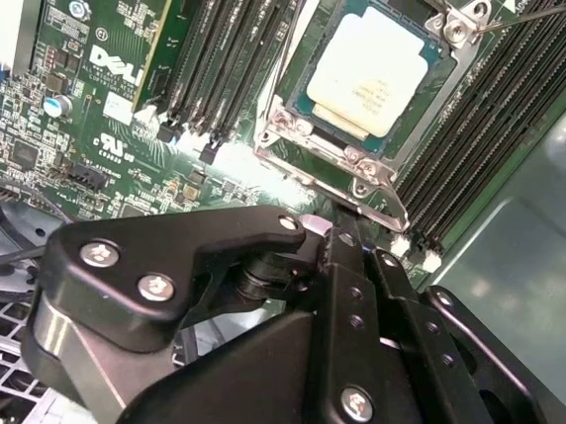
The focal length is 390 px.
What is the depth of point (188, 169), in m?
0.201
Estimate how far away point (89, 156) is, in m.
0.198
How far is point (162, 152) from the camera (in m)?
0.197
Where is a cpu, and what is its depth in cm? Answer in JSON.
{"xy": [371, 75], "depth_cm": 17.2}
